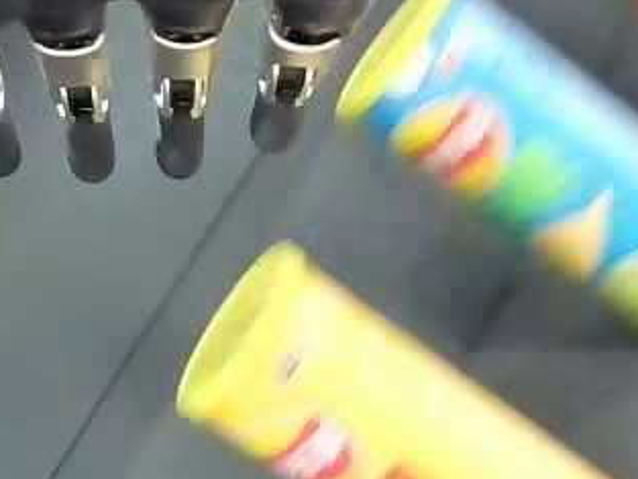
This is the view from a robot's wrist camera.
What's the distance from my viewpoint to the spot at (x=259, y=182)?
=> about 0.427 m
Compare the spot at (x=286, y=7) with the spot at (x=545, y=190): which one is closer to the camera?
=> the spot at (x=286, y=7)
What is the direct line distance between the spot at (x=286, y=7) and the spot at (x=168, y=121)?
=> about 0.054 m
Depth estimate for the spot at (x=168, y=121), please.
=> about 0.151 m
